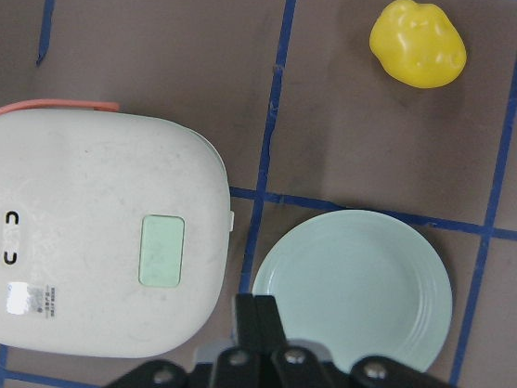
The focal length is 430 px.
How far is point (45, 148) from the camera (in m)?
0.263
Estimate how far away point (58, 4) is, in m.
0.440
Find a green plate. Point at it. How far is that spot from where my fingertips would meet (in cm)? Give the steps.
Where the fingertips would meet: at (253, 320), depth ≈ 16.0 cm
Green plate: at (359, 285), depth ≈ 44.1 cm
Forward = object depth − fingertip depth = 44.1 − 16.0 = 28.1 cm
Right of the fingertips ≈ 12.9 cm
Down from the fingertips ≈ 6.5 cm
Straight-line distance = √(forward² + right² + down²) = √(28.1² + 12.9² + 6.5²) = 31.6 cm
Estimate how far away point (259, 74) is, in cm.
43.7
